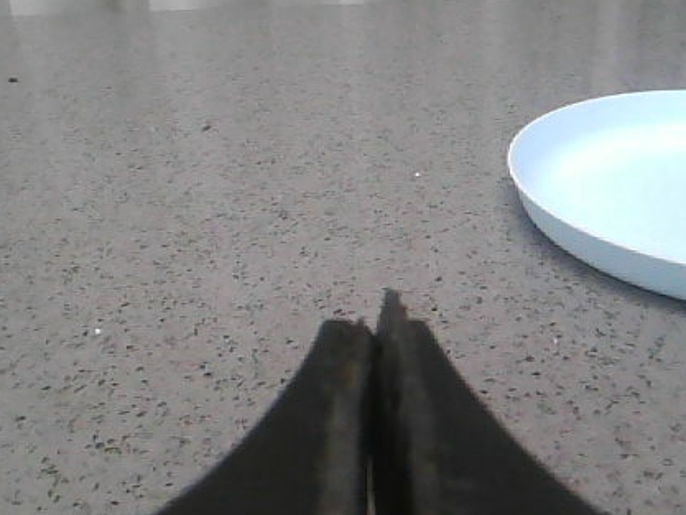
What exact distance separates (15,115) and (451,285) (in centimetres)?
32.0

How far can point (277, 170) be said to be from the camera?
39.0 cm

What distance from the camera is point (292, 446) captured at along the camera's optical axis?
3.26 inches

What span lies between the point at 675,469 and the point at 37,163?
1.098 ft

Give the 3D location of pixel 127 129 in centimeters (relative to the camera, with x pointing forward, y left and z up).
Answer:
(45.4, 12.1, 7.2)

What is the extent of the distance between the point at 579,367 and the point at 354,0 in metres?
0.55

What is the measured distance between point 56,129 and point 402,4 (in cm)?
36.3

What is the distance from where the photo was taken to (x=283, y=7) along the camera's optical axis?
0.72 metres

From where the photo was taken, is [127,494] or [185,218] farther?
[185,218]

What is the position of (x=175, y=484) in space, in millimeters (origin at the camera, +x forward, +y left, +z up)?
(219, 44, -59)

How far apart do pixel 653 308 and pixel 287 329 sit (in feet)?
0.40

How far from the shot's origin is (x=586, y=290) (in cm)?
28.2

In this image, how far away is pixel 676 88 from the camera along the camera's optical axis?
0.47 metres

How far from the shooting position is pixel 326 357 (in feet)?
0.35

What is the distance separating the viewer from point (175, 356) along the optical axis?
26.4cm

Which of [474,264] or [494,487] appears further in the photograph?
[474,264]

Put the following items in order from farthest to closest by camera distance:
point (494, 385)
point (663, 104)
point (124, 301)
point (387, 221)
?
point (663, 104)
point (387, 221)
point (124, 301)
point (494, 385)

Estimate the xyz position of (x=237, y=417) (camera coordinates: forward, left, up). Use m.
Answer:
(0.236, 0.030, -0.045)

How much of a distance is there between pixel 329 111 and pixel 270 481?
1.316 ft

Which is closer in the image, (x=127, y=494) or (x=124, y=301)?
(x=127, y=494)

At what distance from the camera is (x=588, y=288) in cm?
28.4

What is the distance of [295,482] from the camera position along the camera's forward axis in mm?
76

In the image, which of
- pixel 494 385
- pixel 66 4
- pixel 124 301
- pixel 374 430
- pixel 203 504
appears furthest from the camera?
pixel 66 4
